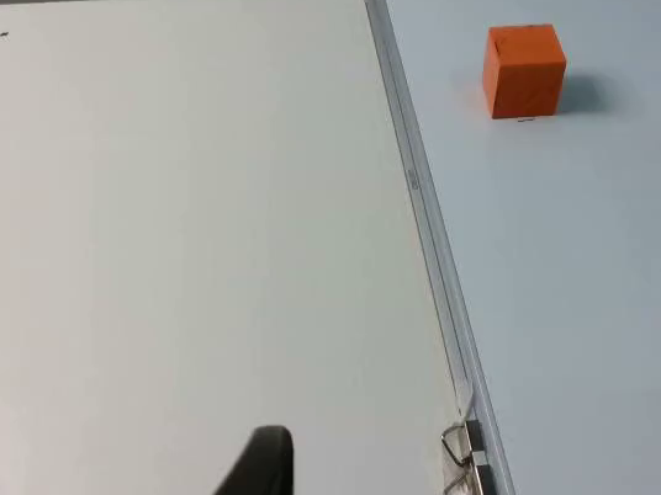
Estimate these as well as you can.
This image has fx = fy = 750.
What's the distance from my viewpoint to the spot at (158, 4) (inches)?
The camera is 29 inches from the spot at (158, 4).
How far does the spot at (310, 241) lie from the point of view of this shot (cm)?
About 52 centimeters.
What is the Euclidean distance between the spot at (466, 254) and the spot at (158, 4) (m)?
Looks like 0.41 meters.
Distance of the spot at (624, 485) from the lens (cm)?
I'd say 40 centimeters.
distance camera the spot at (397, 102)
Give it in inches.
About 24 inches.
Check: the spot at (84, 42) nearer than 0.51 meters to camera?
No
